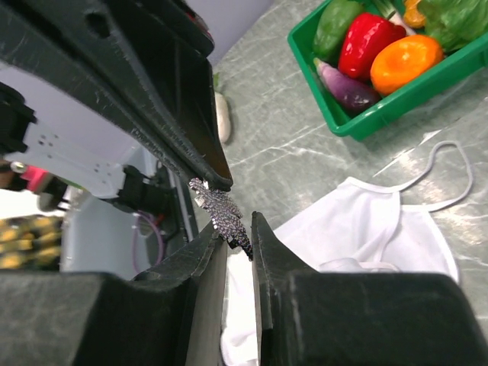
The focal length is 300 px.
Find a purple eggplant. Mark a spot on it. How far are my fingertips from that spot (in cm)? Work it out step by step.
Where the fingertips would meet: at (238, 218), depth: about 14.9 cm
Purple eggplant: at (354, 95), depth: about 41.6 cm
Forward = object depth - fingertip depth = 41.6 - 14.9 = 26.7 cm
Right of the fingertips: about 15.2 cm
Down from the fingertips: about -13.8 cm
Straight-line distance = sqrt(forward^2 + right^2 + down^2) = sqrt(26.7^2 + 15.2^2 + (-13.8)^2) = 33.7 cm
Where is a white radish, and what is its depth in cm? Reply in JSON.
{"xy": [224, 126], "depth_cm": 61.4}
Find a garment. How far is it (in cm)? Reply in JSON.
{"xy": [358, 229], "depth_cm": 39.5}
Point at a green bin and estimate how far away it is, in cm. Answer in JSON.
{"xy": [470, 59], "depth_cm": 34.2}
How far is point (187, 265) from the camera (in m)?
0.08
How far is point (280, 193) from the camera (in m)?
0.51
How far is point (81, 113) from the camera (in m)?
0.80
